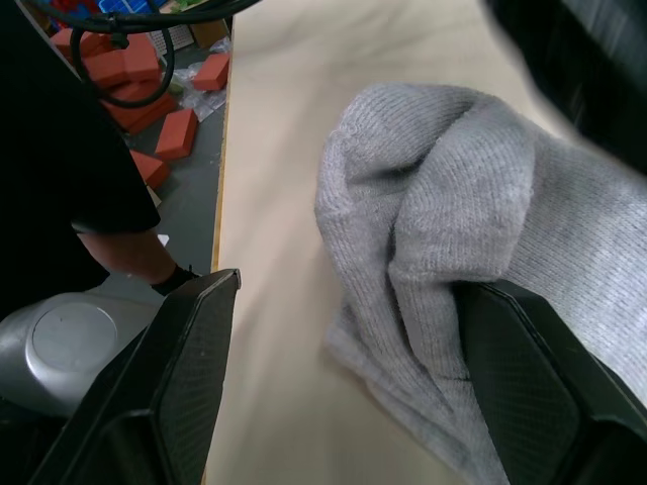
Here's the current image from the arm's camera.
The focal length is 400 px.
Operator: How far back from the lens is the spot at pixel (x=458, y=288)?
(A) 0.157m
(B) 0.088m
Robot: (B) 0.088m
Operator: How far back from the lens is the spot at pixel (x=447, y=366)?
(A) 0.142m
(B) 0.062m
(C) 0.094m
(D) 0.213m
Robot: (C) 0.094m
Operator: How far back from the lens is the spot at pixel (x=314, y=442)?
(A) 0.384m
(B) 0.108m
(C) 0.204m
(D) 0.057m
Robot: (B) 0.108m
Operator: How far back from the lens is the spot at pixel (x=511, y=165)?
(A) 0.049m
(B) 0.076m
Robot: (B) 0.076m
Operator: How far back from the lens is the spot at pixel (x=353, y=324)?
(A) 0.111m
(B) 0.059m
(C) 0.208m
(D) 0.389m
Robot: (A) 0.111m
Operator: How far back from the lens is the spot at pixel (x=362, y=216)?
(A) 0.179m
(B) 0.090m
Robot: (B) 0.090m
